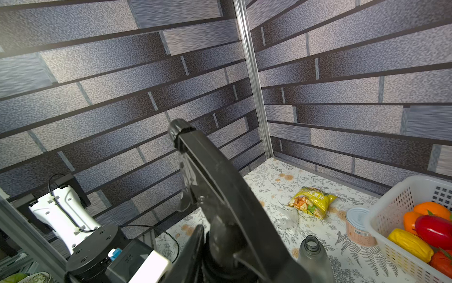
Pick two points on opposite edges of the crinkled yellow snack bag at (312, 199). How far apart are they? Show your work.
True size ~ 9.7 cm
Opposite edges: (307, 213), (317, 188)
Size in the image = sqrt((317 - 307)**2 + (213 - 188)**2) = 27 px
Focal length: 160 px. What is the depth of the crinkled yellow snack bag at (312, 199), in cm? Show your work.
Distance = focal length * true size / size in the image = 160 * 9.7 / 27 = 57.5 cm
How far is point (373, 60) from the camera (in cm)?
45.3
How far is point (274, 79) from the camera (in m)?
0.76
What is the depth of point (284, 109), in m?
0.78
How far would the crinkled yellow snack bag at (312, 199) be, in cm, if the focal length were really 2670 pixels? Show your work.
Distance = focal length * true size / size in the image = 2670 * 9.7 / 27 = 959.2 cm
